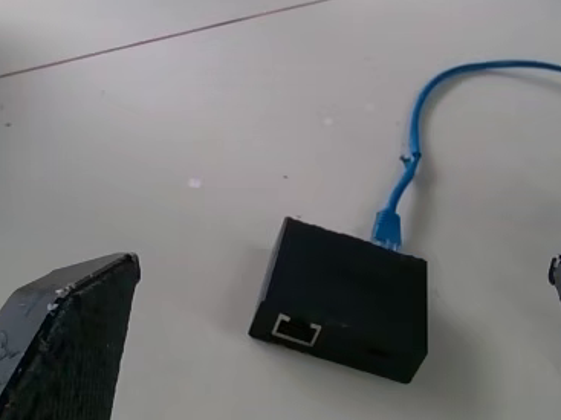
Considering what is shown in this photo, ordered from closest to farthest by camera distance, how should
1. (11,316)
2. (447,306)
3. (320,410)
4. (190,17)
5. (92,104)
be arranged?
(11,316), (320,410), (447,306), (92,104), (190,17)

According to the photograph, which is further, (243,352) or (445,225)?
(445,225)

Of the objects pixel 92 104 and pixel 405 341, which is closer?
pixel 405 341

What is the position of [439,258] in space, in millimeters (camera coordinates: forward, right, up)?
(246, 65, -20)

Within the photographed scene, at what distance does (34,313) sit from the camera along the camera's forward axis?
0.239 ft

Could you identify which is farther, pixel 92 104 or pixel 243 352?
pixel 92 104

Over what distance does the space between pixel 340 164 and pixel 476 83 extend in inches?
6.12

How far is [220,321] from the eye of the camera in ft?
0.647

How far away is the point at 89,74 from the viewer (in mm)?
291

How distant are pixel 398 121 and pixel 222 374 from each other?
0.625 feet

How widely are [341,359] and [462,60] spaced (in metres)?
0.281

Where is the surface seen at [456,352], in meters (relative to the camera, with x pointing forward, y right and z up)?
(0.211, 0.062, -0.050)

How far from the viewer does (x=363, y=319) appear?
19.0 cm

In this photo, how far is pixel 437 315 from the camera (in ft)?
0.729

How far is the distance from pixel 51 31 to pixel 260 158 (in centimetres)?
13.4

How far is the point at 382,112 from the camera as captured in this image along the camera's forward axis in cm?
32.9

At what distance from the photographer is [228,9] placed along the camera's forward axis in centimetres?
38.1

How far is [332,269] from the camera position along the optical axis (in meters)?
0.203

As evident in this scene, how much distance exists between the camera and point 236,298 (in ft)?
0.678

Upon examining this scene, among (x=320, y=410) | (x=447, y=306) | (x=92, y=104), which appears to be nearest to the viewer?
(x=320, y=410)

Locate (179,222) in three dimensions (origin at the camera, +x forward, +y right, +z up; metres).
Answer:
(0.228, -0.038, -0.005)

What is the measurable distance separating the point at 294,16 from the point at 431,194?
179 millimetres

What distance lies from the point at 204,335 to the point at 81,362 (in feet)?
0.382
